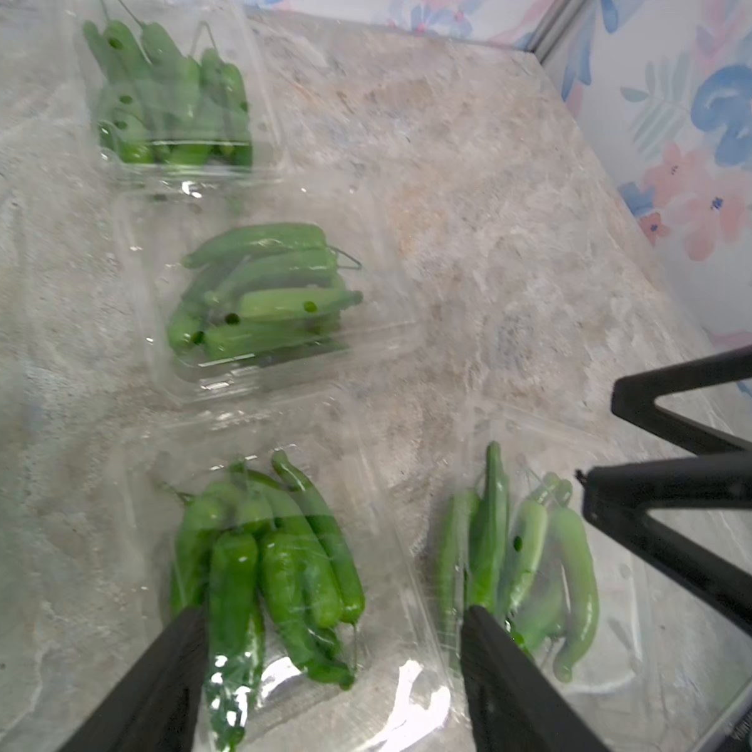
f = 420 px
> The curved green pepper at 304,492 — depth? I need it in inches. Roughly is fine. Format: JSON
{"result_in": 10}
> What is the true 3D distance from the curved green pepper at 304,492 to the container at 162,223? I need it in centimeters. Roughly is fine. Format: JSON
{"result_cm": 21}
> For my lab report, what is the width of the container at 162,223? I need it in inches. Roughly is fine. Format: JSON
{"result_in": 8}
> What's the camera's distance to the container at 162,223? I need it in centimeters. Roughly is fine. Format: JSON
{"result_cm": 31}
